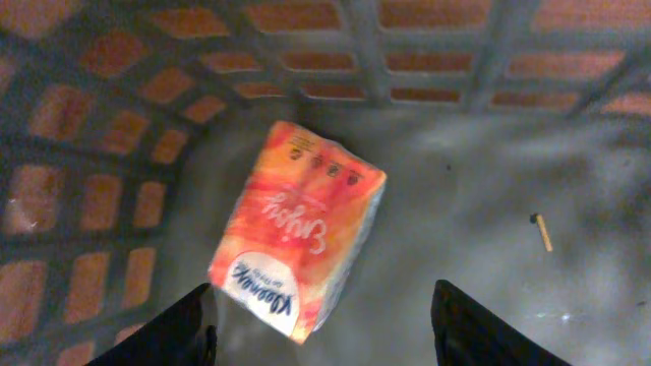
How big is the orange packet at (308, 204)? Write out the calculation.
True size ≈ 7.7 cm
Edges: (257, 316), (337, 143)
Apparent size = sqrt((337 - 257)^2 + (316 - 143)^2) = 191 px
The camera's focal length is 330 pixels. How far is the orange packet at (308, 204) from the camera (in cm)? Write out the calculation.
Depth = focal length * true size / apparent size = 330 * 7.7 / 191 = 13.3 cm
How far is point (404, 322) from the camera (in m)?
0.140
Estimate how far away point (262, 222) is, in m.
0.135
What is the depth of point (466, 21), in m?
0.081
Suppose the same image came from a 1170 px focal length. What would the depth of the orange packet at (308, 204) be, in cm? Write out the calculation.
Depth = focal length * true size / apparent size = 1170 * 7.7 / 191 = 47.2 cm
